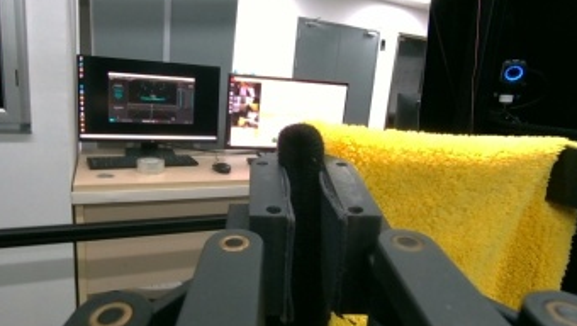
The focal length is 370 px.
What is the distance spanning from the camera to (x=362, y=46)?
4.979 metres

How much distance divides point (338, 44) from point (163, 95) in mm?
3633

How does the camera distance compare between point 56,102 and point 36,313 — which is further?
point 36,313

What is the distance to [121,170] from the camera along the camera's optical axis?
1.345 meters

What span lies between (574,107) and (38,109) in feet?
5.520

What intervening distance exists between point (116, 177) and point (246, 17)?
10.896 ft

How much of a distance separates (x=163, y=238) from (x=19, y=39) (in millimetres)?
788

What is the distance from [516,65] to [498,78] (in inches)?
2.78

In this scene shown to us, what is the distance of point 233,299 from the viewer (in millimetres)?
55

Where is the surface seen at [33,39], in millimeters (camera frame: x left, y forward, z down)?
(734, 1001, -354)

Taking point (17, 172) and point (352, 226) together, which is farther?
point (17, 172)

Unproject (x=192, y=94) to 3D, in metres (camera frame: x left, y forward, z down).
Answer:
(0.440, 1.658, -0.314)

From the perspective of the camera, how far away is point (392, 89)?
547.0 centimetres

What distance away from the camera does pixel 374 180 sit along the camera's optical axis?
4.63 inches

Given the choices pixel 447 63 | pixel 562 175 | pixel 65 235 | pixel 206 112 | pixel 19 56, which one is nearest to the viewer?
pixel 562 175

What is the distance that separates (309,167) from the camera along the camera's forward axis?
0.087 metres

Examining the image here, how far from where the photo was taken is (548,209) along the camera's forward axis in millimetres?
164

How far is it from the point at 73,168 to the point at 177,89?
597 millimetres

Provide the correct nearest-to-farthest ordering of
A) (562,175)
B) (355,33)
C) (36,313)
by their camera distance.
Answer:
(562,175), (36,313), (355,33)

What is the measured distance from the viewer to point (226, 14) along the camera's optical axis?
187.1 centimetres

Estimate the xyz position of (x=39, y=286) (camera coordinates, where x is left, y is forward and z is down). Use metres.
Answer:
(0.821, 1.149, 0.406)

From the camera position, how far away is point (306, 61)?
15.230 feet

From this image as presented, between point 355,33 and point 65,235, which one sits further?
point 355,33
